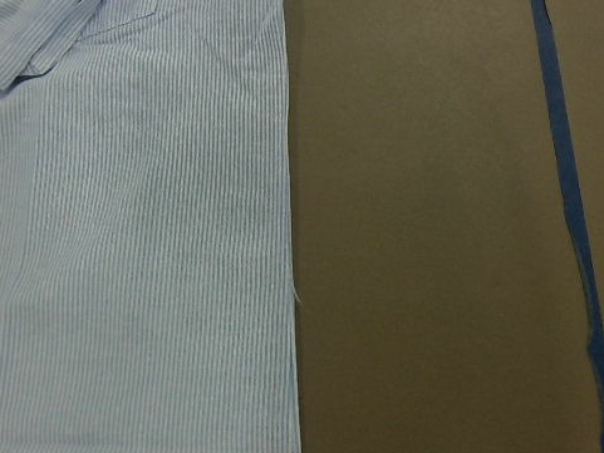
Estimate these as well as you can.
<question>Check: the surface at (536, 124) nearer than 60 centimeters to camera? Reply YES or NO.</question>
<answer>YES.</answer>
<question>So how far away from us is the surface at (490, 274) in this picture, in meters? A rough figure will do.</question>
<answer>0.30 meters.</answer>
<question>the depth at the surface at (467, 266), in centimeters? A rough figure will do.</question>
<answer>30 centimeters.</answer>
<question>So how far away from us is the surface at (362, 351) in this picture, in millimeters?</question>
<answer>295 millimeters.</answer>
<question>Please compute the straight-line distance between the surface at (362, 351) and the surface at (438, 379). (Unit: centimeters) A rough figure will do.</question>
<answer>4 centimeters.</answer>
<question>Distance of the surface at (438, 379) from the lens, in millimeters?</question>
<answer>288 millimeters.</answer>
